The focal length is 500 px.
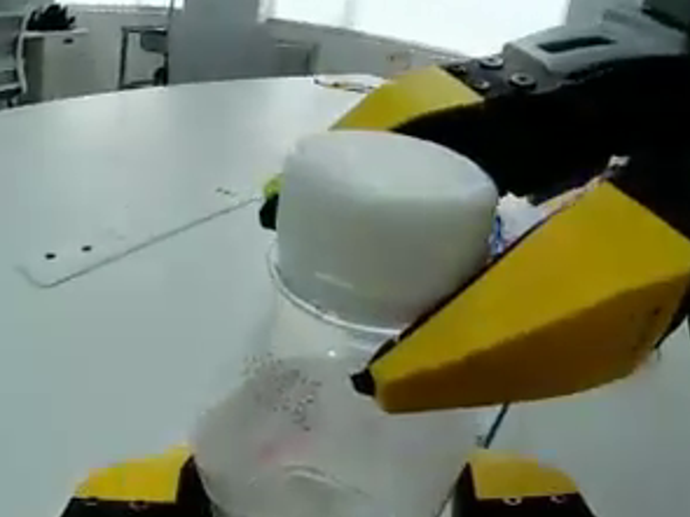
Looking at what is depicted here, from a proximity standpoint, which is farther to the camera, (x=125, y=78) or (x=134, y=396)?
(x=125, y=78)

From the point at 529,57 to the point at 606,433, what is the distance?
0.922 feet

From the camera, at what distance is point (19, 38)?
2372 millimetres

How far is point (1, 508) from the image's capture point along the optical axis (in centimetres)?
16.2

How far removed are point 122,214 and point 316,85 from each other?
116.8 centimetres

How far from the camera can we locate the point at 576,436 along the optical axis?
0.929 ft

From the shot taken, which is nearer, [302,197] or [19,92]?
[302,197]

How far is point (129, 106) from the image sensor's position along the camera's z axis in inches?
34.18

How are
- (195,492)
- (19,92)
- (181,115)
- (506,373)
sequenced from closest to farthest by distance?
(506,373)
(195,492)
(181,115)
(19,92)

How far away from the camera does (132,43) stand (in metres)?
2.755

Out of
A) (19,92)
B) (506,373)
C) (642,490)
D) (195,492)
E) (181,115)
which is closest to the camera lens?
(506,373)

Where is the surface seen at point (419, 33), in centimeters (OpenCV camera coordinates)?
(40.9, -119.4, 242.1)

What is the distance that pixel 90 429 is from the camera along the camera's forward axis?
0.221 metres

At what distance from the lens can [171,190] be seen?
522mm

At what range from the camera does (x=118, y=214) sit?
1.465ft

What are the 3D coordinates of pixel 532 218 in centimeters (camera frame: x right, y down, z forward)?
(26.5, -5.4, 66.1)

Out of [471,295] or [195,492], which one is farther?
[195,492]

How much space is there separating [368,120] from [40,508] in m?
0.214

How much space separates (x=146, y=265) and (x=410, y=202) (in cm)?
35.6

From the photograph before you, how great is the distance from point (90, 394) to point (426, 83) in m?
0.242

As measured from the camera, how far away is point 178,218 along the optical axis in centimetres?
46.1

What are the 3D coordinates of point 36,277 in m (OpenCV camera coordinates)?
(-0.236, 0.017, 0.324)

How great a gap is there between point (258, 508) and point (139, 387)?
0.204 meters
